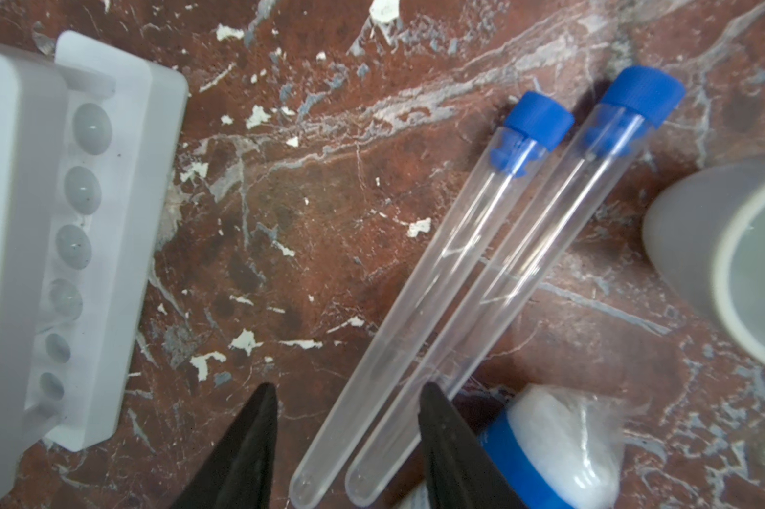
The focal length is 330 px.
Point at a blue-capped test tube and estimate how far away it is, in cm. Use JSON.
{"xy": [642, 96], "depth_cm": 8.5}
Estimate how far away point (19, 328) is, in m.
0.097
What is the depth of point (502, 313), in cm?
11.2
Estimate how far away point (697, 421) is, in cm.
10.7
